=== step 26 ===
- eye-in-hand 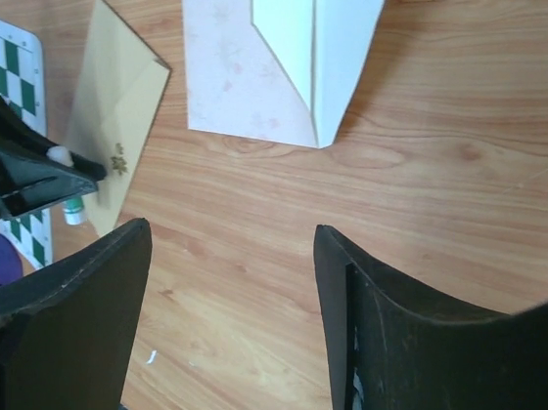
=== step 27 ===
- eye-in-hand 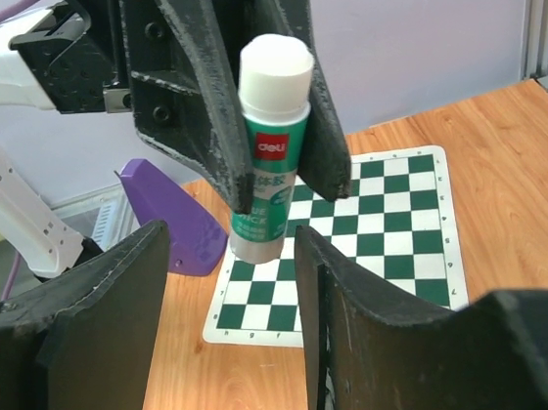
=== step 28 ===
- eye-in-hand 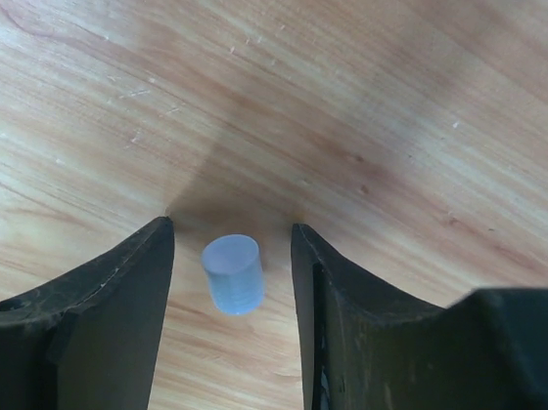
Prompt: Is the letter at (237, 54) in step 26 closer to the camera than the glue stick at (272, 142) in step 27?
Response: no

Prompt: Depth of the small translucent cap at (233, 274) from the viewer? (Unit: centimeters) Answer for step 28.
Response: 15.3

